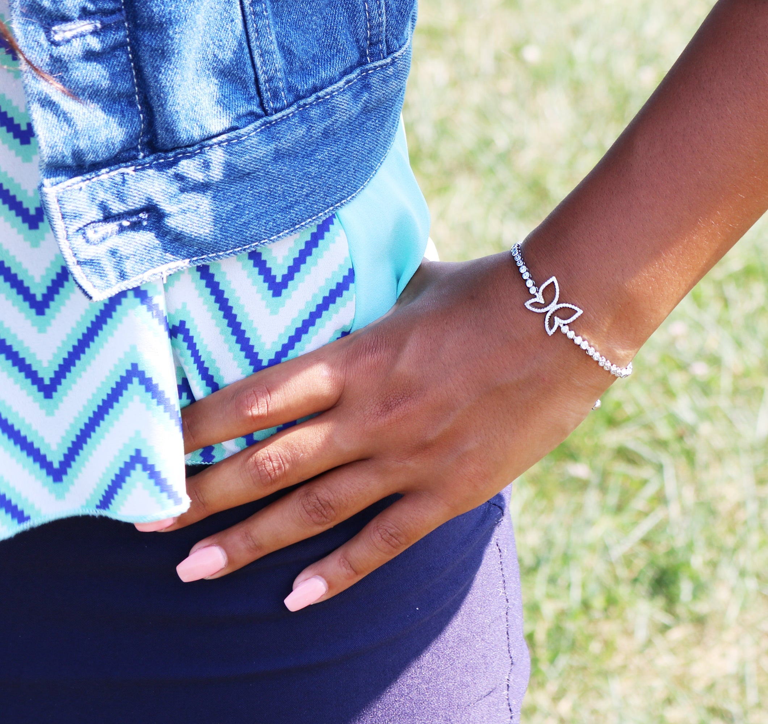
**How long would a straight line from the point at column 403, row 207 to the butterfly charm at column 552, row 308 be? Give it in m. Just the number.**
0.065

**Please report the distance between the lens and the butterfly charm at column 552, row 308. Give it in m. Just the number.**
0.417

**How far is the silver bracelet at column 559, row 321 located from the point at column 272, row 66? Give it in m. Just the number.**
0.129

**Compute the norm of the vector from the point at column 77, row 530 to the point at column 431, row 484. Give it in m. Just the number.**
0.132

**In this picture, how far from the camera is the silver bracelet at column 559, row 321? Give it in m. Just the number.**
0.417

**The point at column 403, row 207: less than 0.7 m from camera?**
yep

